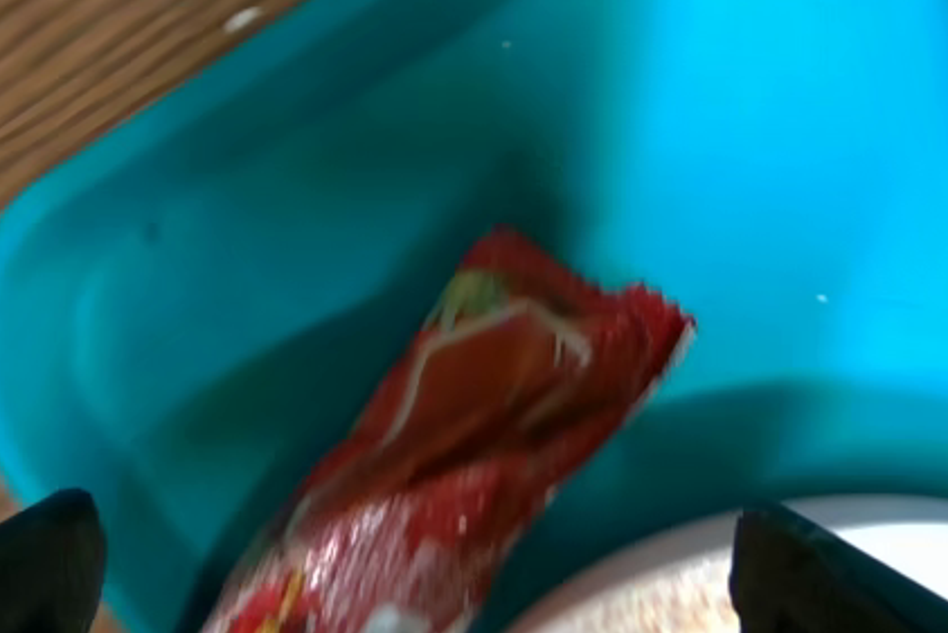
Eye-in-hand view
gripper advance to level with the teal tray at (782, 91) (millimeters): 50
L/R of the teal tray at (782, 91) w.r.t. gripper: right
